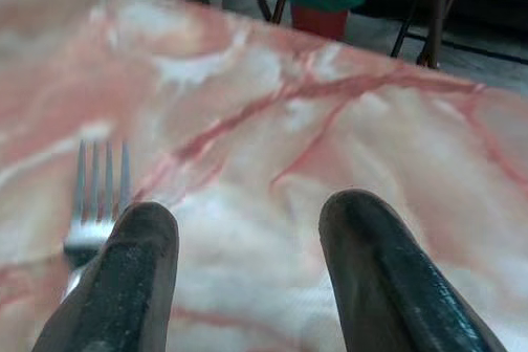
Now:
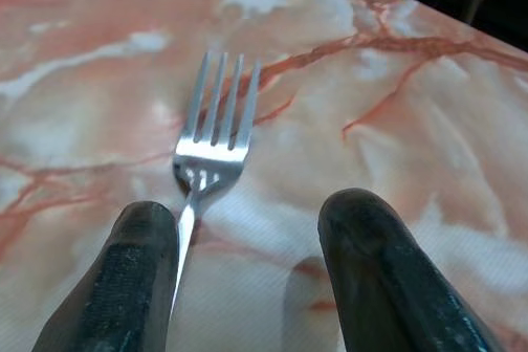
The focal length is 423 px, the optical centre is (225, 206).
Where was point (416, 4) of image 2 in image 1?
[339, 47]
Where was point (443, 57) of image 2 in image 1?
[365, 92]
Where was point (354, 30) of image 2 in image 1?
[281, 84]
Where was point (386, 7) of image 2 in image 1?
[310, 56]
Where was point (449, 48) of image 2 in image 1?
[371, 83]
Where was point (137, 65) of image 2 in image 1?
[86, 155]
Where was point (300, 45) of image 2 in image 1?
[231, 108]
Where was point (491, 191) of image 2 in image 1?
[412, 216]
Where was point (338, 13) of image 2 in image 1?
[266, 69]
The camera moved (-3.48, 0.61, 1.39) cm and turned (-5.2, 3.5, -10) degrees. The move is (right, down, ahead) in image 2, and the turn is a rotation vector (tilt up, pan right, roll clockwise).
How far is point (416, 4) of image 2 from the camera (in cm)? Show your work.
In image 1: (339, 47)
Lens distortion: small
With the camera's turn undone = (339, 47) rotated by (5.2, -3.5, 10) degrees = (345, 26)
Disparity in x = 345 − 416 = -71 px
Pixels from centre = 345 − 225 = 120 px
Depth = (focal length × move right − pixels from centre × move ahead) / disparity = (423 × (-3.48) − 120 × 1.39) / (-71) = (-1472.04 − 166.8) / (-71) = -1638.84 / (-71) = 23.1 cm
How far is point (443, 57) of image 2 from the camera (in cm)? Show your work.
In image 1: (365, 92)
Lens distortion: small
With the camera's turn undone = (365, 92) rotated by (5.2, -3.5, 10) degrees = (361, 77)
Disparity in x = 361 − 443 = -82 px
Pixels from centre = 361 − 225 = 136 px
Depth = (focal length × move right − pixels from centre × move ahead) / disparity = (423 × (-3.48) − 136 × 1.39) / (-82) = (-1472.04 − 189.04) / (-82) = -1661.08 / (-82) = 20.3 cm
